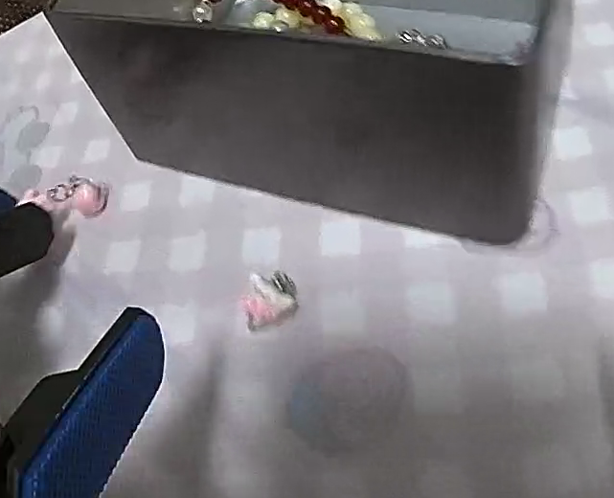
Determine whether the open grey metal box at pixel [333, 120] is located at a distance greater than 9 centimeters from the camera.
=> yes
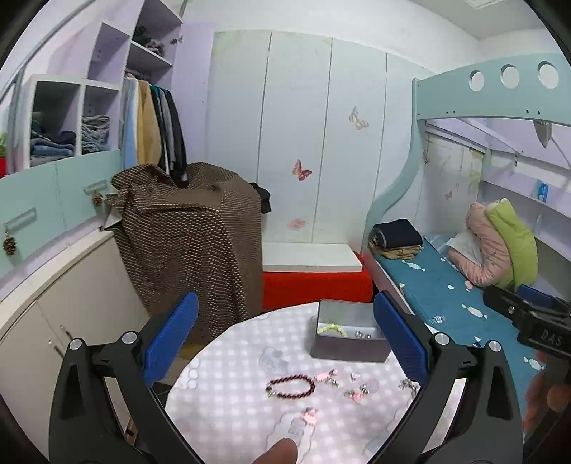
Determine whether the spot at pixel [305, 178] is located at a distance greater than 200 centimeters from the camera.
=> no
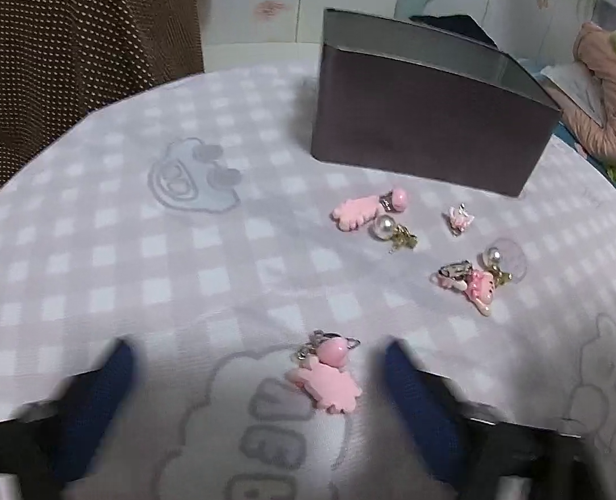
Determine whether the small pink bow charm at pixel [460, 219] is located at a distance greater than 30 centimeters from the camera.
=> no
